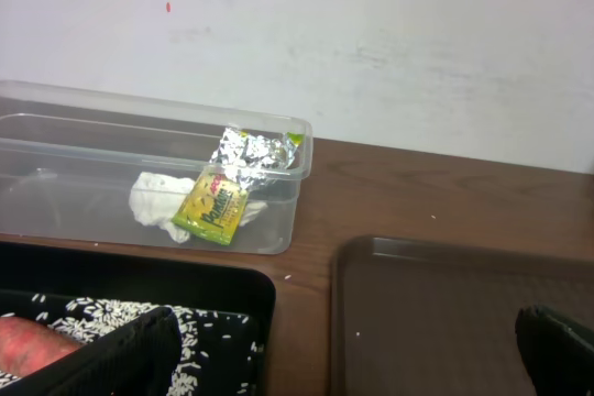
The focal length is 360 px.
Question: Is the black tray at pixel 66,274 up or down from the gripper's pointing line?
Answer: down

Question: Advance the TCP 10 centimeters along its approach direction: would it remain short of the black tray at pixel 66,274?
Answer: yes

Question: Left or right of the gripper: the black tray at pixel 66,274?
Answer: left

